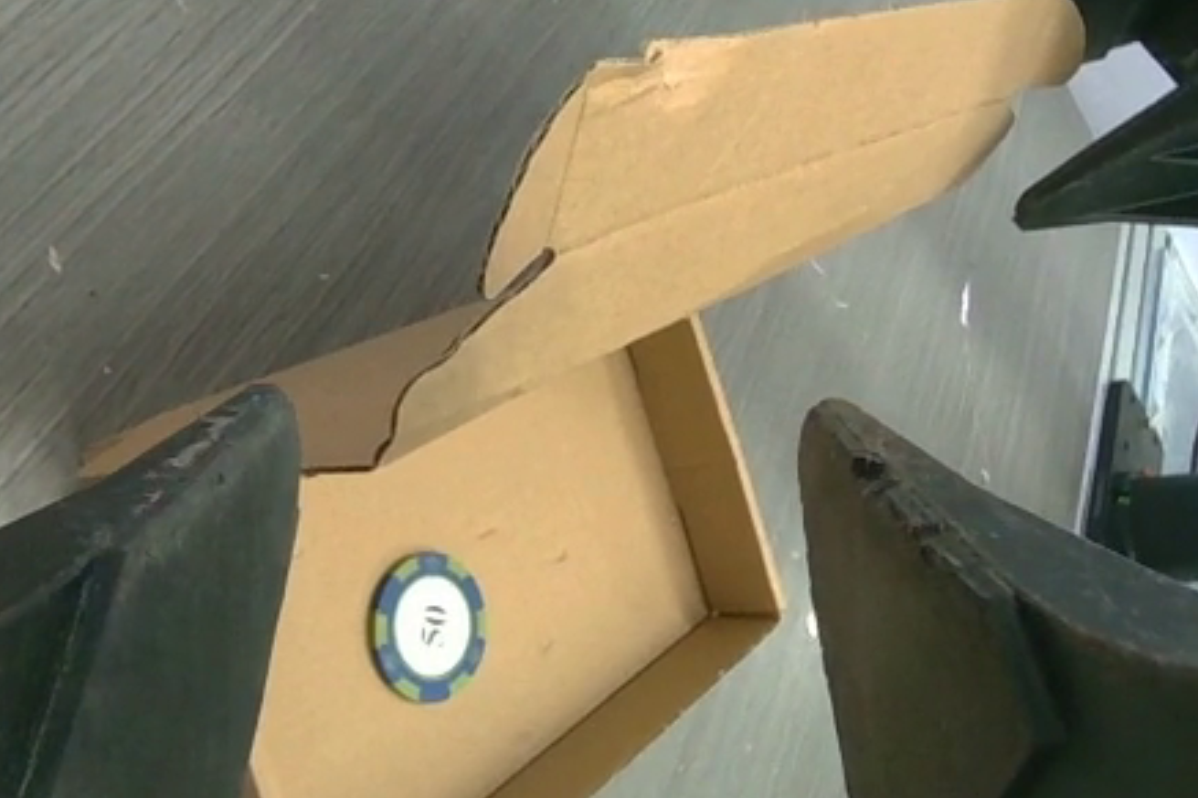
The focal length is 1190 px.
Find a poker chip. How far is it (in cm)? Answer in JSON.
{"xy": [429, 618], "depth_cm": 32.6}
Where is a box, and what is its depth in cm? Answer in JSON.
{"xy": [420, 777], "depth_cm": 31.6}
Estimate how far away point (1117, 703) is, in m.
0.061
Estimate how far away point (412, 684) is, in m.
0.317
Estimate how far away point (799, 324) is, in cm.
50.5
